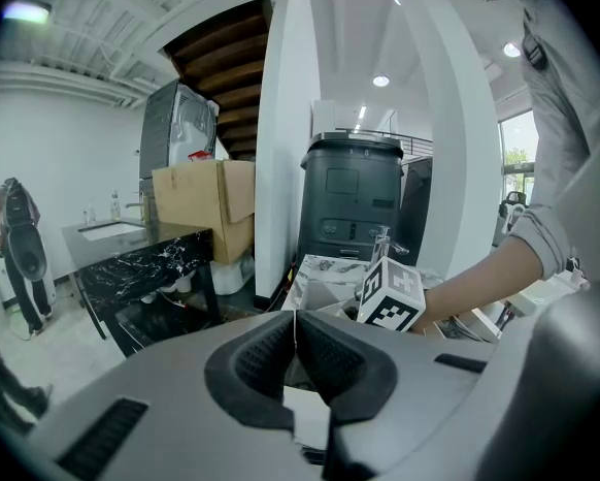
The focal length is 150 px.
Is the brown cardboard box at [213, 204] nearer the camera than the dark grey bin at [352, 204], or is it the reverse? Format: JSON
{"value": "brown cardboard box"}
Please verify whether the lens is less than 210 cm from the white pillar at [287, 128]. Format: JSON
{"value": true}
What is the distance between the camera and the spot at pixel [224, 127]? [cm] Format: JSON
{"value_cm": 199.2}
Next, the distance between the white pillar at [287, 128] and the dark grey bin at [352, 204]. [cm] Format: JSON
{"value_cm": 62.1}
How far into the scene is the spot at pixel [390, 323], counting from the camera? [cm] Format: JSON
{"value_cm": 17.2}
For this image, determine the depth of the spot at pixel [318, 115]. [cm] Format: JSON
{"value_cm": 161.5}
